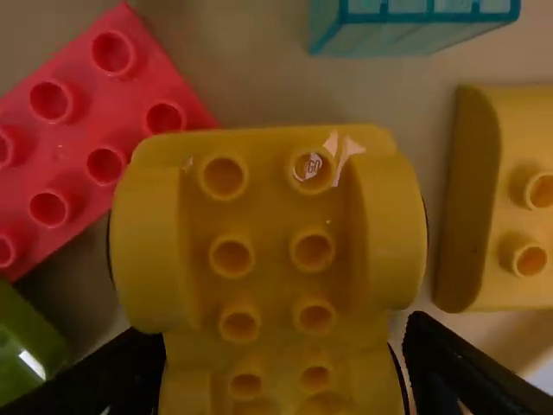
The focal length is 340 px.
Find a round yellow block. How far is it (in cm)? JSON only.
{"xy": [510, 156], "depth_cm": 7.5}
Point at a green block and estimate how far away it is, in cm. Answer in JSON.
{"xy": [26, 347], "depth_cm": 7.4}
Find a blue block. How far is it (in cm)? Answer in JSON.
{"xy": [415, 26], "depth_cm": 6.1}
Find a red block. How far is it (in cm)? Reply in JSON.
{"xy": [91, 133], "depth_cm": 7.3}
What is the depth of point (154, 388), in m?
0.087
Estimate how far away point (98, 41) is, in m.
0.069
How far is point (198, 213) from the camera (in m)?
0.063
